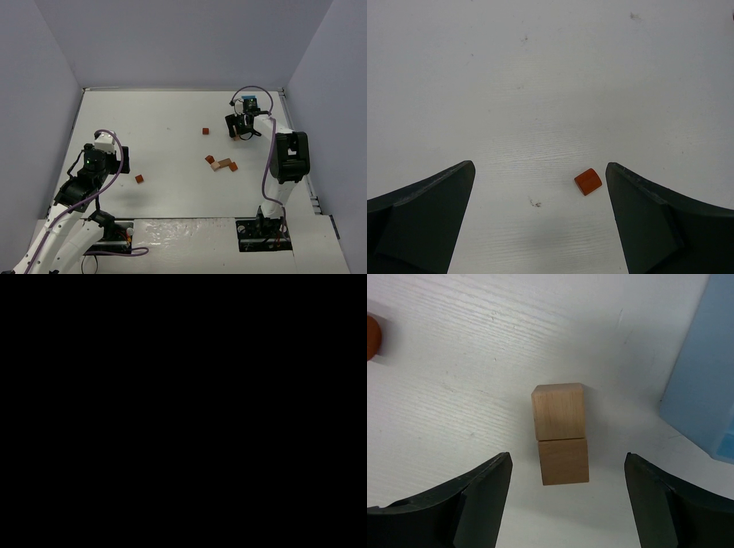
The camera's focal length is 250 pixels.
Question: how much further forward from the gripper tips to the wood block tower at (559, 431)
(in centimeters) Digits only.
Answer: 0.9

Question: how much do we shift the wrist sideways to center the fingers on the wood block tower at (559, 431)
(in centimeters) Digits only. Positive means right.
Answer: -0.4

